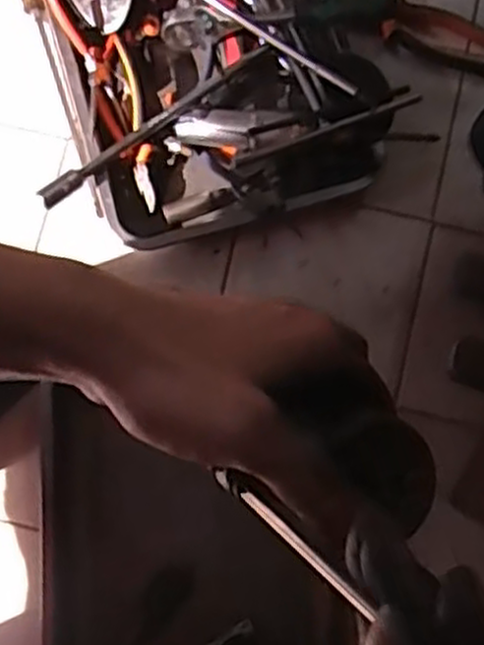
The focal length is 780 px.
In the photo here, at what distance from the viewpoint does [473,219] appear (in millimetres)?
847

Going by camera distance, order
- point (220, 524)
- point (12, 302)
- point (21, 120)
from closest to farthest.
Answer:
point (12, 302)
point (220, 524)
point (21, 120)

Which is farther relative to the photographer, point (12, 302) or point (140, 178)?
point (140, 178)

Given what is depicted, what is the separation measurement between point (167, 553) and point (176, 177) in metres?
0.389

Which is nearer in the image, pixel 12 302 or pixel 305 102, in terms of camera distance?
pixel 12 302

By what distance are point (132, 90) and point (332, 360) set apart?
2.075 ft

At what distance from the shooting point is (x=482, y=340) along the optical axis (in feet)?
2.334

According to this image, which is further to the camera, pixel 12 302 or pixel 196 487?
pixel 196 487

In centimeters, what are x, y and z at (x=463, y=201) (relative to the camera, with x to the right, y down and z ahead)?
(24.0, -13.2, 84.7)

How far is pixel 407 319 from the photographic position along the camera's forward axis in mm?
821

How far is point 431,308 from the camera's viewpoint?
804 mm

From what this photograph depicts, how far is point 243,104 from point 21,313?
0.611 m

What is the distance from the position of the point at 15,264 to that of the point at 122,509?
0.550 m

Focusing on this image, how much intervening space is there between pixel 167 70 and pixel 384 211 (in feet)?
0.942

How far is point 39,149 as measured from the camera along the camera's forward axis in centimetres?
86.7

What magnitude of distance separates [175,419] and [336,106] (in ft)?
1.946

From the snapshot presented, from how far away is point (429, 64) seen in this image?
2.897ft

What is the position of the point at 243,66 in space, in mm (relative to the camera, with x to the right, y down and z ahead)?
(1, -275, 834)

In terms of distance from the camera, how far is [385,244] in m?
0.825

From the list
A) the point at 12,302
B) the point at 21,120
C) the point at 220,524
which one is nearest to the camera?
the point at 12,302

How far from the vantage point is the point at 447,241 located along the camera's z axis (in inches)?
33.18

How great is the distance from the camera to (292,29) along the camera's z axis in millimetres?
820

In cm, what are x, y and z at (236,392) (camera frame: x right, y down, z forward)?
(-0.2, 2.2, 24.9)
